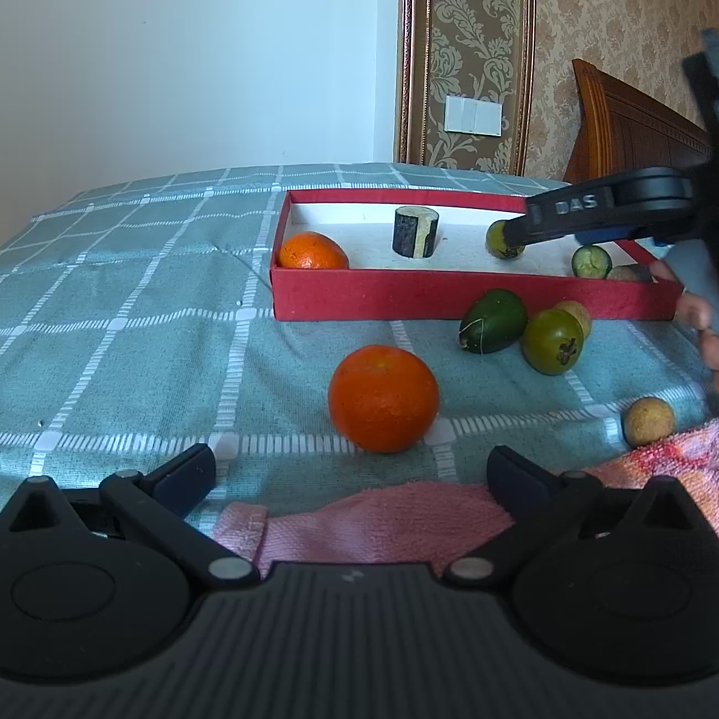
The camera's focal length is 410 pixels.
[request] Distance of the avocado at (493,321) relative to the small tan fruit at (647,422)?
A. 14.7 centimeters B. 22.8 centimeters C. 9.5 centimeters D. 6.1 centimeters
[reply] C
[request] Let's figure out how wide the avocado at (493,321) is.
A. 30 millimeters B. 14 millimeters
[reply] A
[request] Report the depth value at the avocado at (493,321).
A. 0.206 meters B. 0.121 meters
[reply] A
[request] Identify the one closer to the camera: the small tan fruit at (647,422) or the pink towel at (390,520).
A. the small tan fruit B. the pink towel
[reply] B
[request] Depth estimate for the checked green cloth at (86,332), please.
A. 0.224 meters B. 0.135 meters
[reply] A
